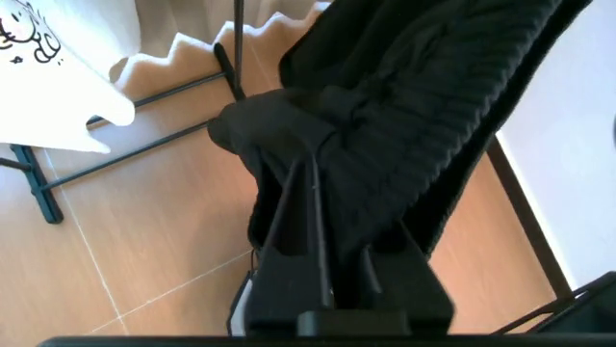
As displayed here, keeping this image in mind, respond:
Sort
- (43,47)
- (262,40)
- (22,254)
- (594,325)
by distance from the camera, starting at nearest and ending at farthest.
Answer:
(594,325)
(43,47)
(22,254)
(262,40)

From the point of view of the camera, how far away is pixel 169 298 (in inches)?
44.23

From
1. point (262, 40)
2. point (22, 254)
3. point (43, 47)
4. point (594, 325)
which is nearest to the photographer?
point (594, 325)

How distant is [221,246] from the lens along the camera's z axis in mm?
1184

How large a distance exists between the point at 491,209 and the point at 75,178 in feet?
5.522

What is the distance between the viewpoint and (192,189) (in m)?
1.184

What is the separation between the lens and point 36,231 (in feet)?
3.462

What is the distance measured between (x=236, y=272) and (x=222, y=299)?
106 millimetres

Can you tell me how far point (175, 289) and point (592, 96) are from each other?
5.071 ft

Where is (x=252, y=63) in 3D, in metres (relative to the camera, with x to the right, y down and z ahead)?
(-0.221, -0.460, 1.300)

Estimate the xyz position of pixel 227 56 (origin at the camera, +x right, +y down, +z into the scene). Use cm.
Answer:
(-31.3, -47.0, 125.3)

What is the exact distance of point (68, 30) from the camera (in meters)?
0.624

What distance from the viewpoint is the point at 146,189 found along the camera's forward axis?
114.8 centimetres

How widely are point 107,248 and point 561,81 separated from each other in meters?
1.675

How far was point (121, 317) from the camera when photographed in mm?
1082

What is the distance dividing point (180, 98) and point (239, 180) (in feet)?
1.274

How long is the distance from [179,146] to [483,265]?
1.367 m

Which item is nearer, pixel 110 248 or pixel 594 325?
pixel 594 325

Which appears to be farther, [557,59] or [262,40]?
[262,40]

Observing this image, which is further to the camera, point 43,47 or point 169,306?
point 169,306

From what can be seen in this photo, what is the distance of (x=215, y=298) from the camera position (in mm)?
1157

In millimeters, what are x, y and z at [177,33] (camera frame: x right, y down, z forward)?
(-483, -530, 1176)

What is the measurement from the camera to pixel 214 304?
1153 millimetres
